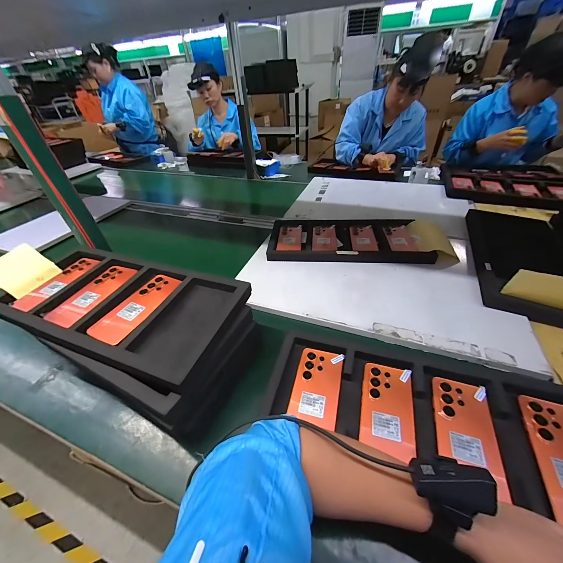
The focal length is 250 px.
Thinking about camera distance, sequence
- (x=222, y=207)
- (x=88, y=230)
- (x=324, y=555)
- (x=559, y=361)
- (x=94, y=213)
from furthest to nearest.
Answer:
(x=222, y=207)
(x=94, y=213)
(x=88, y=230)
(x=559, y=361)
(x=324, y=555)

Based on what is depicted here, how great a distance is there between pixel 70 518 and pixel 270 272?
1186 millimetres

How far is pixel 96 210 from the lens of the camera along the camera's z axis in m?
1.556

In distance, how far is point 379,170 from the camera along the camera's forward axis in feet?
4.505

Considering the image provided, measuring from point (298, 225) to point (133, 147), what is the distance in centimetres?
196.2

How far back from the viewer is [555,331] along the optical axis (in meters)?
0.502

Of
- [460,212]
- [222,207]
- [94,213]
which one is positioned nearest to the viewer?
[460,212]

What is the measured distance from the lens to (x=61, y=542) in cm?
91.9

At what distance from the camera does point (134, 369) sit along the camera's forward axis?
371 millimetres

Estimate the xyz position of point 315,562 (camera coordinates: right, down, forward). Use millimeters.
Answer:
(43, 353, 315)

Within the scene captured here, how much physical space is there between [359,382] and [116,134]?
2644 millimetres

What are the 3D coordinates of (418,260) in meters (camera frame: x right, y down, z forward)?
(0.400, -0.062, 0.735)

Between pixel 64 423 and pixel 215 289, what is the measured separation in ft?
1.239

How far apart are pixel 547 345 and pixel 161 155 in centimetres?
213.0

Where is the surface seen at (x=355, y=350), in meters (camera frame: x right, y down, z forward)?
(0.138, 0.130, 0.471)

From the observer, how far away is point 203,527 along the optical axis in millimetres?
178

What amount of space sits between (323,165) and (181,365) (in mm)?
1458

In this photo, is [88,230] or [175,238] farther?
[175,238]

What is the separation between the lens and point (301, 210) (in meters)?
1.026

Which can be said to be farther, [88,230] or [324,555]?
[88,230]

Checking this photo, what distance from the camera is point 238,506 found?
0.192 metres

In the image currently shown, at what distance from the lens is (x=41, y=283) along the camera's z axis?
0.545m

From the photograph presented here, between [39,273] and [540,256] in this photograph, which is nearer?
[39,273]
